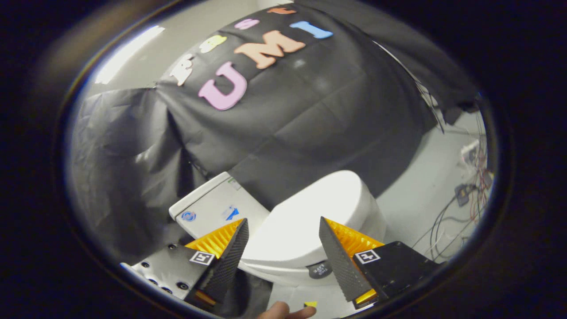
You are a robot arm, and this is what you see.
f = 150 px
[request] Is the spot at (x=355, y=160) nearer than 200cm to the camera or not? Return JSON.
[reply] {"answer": true}
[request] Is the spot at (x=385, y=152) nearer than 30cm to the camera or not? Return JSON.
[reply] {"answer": false}
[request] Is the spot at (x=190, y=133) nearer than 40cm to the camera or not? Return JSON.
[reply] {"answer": false}
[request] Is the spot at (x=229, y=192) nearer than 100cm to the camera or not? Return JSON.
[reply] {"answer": true}
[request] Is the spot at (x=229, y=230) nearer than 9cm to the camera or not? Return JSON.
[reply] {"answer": false}
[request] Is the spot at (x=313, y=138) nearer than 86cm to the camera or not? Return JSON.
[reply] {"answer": true}
